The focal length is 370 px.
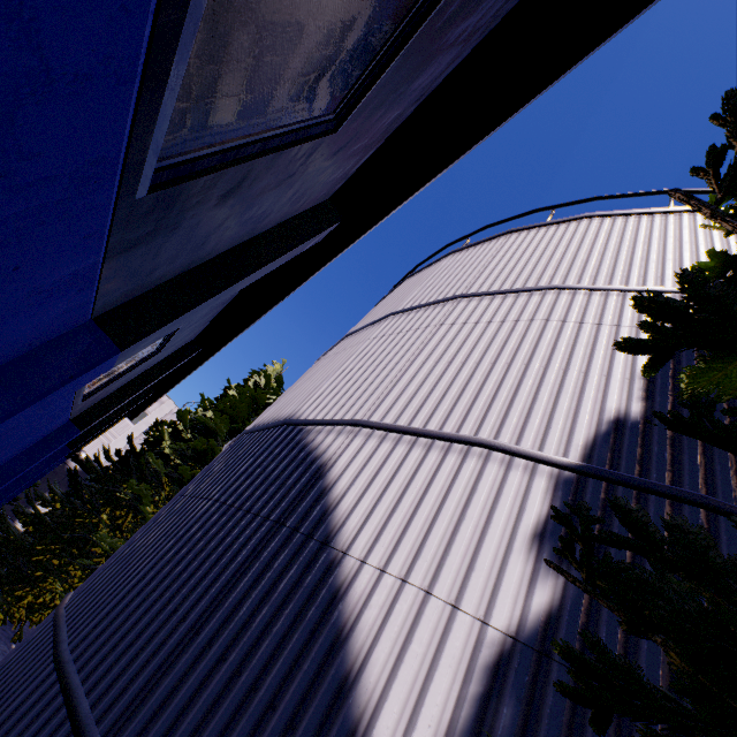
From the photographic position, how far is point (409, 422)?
393 centimetres

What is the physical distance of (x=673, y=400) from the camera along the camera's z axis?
3230mm

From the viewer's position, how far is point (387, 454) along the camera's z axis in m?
3.64

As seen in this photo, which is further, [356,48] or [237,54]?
[356,48]

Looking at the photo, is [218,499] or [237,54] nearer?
[237,54]

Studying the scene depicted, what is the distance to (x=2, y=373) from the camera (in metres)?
3.91

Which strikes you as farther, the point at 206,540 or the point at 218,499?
the point at 218,499

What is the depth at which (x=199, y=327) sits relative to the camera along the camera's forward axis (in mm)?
12953

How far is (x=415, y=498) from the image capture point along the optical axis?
309cm

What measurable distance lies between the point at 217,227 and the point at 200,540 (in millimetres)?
3608

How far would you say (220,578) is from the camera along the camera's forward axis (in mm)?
3152

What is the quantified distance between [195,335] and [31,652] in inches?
464

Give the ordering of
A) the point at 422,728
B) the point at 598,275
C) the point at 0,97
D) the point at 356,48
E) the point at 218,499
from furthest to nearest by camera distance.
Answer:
the point at 598,275 → the point at 218,499 → the point at 356,48 → the point at 422,728 → the point at 0,97

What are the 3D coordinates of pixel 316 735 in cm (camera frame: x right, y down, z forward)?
(-29, 200, 201)

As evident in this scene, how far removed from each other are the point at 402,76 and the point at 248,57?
2.46 metres

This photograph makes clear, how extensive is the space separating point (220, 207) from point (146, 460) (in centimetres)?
1408

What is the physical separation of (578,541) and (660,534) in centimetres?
38

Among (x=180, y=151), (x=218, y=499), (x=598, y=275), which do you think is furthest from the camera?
(x=598, y=275)

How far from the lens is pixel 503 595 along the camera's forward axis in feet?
7.61

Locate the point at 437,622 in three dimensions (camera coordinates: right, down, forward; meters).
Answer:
(0.43, 1.58, 2.29)

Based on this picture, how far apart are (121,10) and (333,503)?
333cm

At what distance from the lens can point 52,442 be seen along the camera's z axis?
455 inches

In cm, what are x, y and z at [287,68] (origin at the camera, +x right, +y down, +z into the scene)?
(-62, -228, 280)
